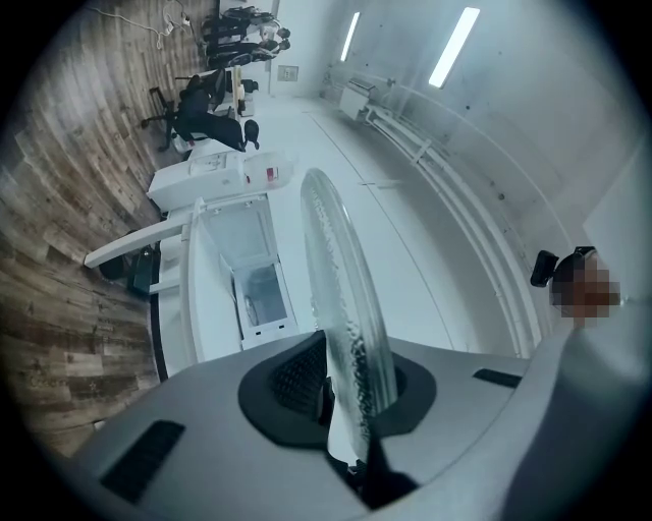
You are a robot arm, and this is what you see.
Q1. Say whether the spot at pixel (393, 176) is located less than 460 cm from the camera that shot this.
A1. Yes

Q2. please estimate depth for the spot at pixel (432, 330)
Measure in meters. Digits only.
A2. 1.060

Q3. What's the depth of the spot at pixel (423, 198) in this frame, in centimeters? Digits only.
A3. 186.9

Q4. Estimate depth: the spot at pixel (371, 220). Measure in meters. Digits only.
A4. 1.464

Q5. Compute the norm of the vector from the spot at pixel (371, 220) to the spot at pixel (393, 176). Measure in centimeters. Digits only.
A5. 108.1

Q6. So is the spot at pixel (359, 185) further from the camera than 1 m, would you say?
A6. Yes

